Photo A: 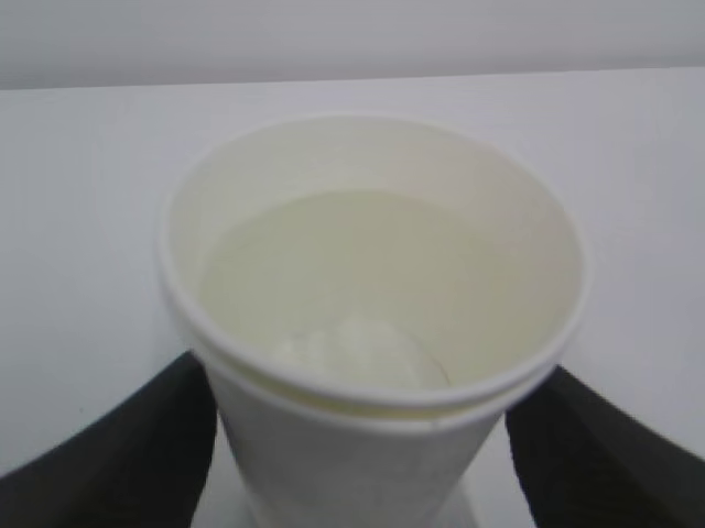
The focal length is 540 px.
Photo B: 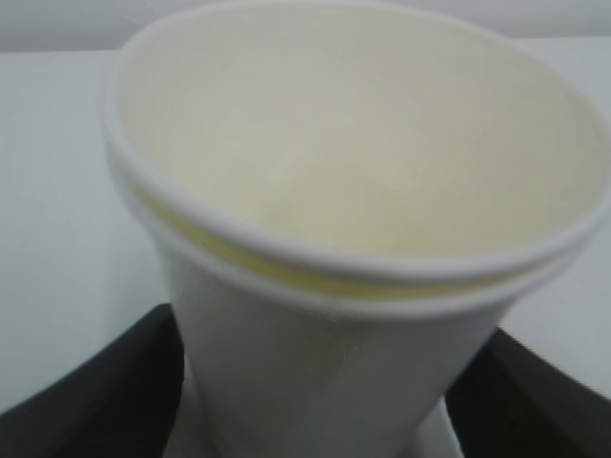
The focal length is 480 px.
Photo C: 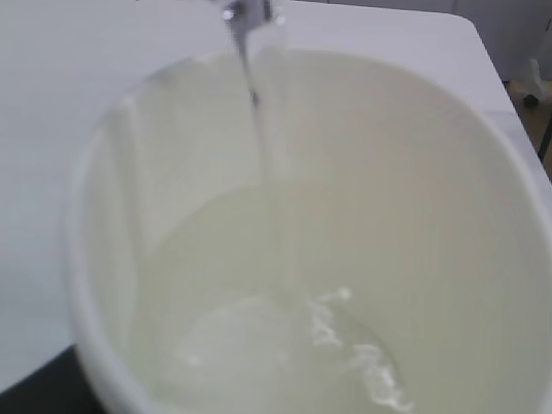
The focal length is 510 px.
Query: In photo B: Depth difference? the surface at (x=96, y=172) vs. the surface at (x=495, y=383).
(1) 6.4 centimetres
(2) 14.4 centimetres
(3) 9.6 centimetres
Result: 3
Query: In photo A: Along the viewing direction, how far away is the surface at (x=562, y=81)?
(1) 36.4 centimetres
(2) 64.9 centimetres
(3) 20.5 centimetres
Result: 1
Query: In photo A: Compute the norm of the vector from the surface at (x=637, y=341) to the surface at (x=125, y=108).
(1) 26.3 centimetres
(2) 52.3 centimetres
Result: 1
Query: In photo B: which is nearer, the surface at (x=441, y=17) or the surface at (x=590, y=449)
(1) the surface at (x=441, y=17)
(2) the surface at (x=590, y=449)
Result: 2
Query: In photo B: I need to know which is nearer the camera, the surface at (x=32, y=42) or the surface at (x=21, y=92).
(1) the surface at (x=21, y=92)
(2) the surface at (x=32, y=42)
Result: 1
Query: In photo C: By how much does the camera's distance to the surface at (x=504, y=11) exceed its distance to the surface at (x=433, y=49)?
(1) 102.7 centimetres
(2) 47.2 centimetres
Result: 1
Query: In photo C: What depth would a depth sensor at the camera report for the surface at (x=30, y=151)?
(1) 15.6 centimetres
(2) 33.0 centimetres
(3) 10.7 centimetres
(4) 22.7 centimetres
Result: 2
